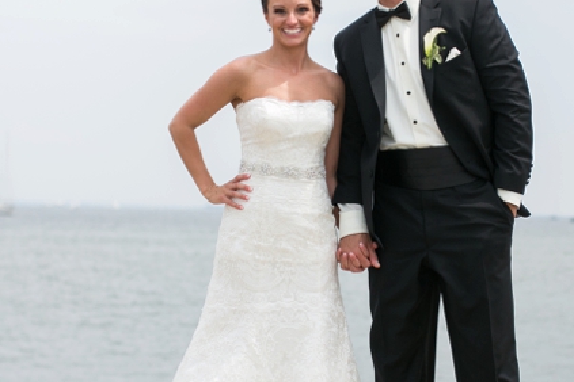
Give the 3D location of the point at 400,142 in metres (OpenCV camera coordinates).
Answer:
(0.48, -0.20, 4.30)

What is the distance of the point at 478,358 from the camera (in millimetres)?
4235

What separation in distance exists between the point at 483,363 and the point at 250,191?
1232 mm

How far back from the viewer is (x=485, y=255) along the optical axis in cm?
416

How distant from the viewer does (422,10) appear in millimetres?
4318

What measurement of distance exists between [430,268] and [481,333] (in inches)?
13.1

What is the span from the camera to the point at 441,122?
4.21m

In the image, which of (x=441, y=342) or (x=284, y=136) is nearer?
(x=284, y=136)

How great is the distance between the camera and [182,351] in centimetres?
1994

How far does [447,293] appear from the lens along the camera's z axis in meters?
4.25

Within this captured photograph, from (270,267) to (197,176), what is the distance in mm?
586

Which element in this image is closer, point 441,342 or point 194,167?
point 194,167

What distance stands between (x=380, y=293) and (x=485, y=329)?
0.46 metres

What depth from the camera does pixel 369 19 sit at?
4.42m

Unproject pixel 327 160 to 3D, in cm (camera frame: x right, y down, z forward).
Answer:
(18, -14, 458)

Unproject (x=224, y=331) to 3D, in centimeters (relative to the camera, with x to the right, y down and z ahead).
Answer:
(-27, 61, 454)

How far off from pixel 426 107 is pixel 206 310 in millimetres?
1332

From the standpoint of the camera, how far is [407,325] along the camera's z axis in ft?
14.2

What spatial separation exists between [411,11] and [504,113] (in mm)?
589

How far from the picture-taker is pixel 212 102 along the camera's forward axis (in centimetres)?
462

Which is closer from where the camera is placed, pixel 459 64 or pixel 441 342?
pixel 459 64
